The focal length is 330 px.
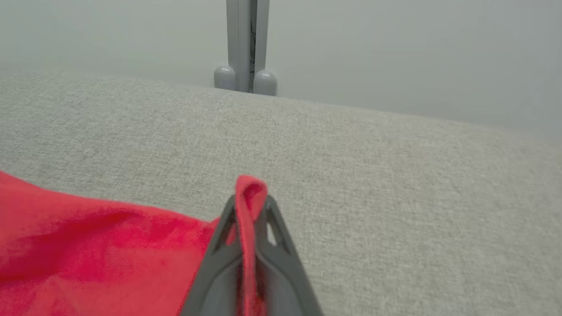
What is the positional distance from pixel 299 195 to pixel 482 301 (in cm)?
9.8

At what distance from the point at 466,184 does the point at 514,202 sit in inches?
1.09

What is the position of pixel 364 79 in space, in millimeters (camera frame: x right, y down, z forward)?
(129, -122, 533)

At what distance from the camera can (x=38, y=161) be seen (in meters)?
0.181

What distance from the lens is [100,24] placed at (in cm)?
53.8

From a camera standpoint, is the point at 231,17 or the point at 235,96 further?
the point at 231,17

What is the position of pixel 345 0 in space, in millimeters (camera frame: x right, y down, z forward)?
(86, -213, 466)

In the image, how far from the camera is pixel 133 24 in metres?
0.530

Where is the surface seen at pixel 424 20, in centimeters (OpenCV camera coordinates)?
(19.1, -18.4, 46.5)

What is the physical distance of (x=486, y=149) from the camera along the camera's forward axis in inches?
9.71

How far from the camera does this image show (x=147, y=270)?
133 mm

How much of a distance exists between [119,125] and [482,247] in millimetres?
231

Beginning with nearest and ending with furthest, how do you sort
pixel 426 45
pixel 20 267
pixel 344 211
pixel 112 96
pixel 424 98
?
pixel 20 267 < pixel 344 211 < pixel 112 96 < pixel 426 45 < pixel 424 98

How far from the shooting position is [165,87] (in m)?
0.278

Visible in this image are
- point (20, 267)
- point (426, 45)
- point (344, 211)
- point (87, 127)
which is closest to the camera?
point (20, 267)

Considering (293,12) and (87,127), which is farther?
(293,12)

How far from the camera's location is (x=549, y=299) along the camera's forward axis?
5.91 inches

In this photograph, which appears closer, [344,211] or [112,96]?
[344,211]

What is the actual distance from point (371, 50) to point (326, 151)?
0.336 metres

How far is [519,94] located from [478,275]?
1.495ft

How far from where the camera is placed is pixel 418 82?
520 millimetres

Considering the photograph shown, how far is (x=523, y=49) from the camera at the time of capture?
466 millimetres

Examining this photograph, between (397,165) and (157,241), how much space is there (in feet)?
0.503
